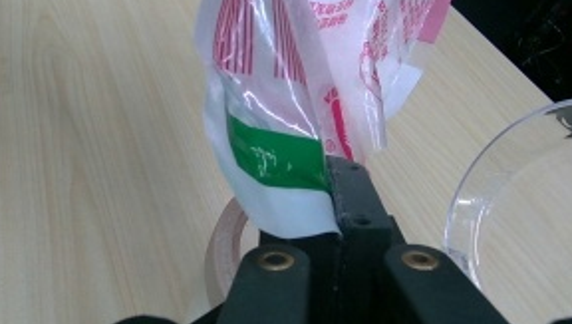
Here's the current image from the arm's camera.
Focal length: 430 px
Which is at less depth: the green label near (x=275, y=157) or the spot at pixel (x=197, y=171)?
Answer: The green label near (x=275, y=157)
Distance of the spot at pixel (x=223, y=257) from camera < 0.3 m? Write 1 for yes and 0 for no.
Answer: 1
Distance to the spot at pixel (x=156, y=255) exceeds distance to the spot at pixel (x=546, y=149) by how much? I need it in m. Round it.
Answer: 0.09 m
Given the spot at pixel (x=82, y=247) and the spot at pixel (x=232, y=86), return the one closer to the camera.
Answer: The spot at pixel (x=232, y=86)
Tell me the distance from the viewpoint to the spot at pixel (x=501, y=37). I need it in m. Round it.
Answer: 1.55 m
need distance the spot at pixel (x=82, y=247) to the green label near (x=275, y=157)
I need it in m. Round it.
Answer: 0.18 m
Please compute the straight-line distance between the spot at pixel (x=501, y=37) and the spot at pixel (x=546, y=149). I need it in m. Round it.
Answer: 1.62 m
